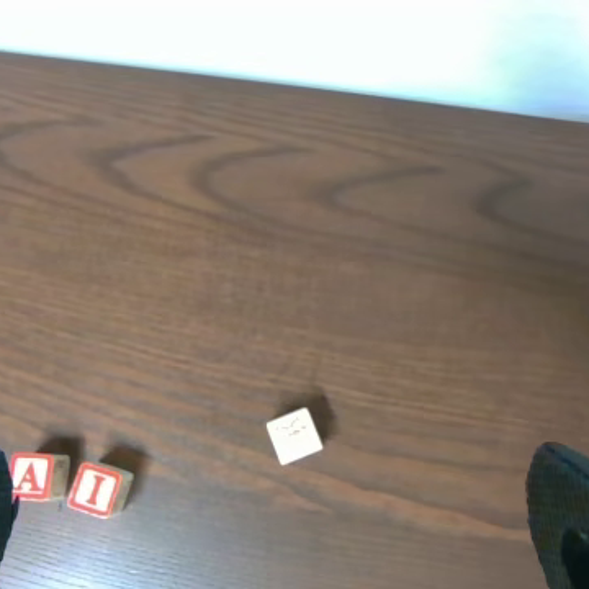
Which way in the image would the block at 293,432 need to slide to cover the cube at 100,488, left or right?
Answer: left
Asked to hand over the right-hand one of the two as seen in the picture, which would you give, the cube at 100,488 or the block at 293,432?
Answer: the block
